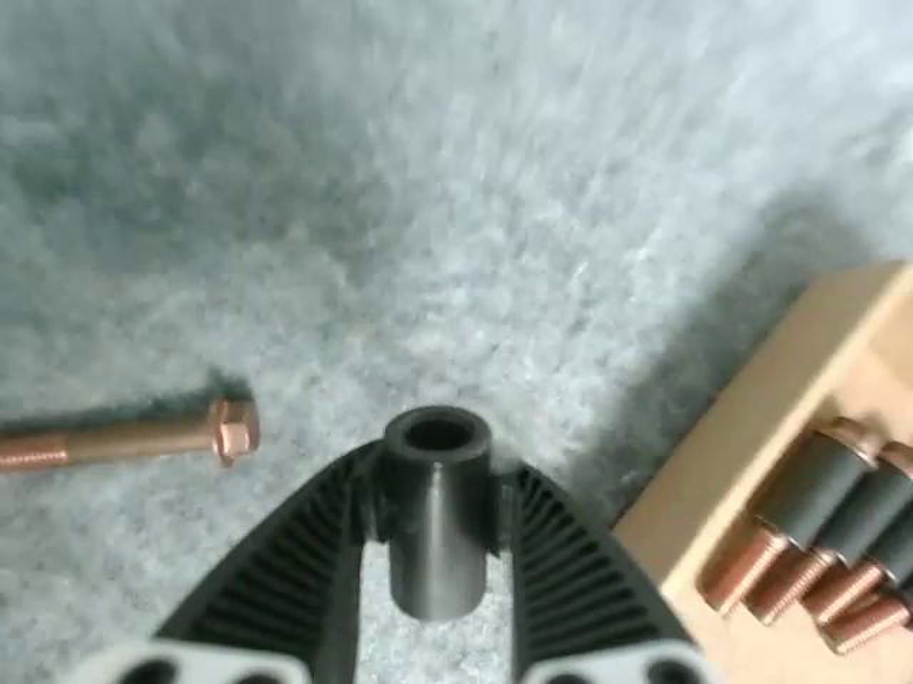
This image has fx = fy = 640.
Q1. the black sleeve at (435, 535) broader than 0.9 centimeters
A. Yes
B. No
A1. A.

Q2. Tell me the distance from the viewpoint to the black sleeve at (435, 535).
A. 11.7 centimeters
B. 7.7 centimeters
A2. A.

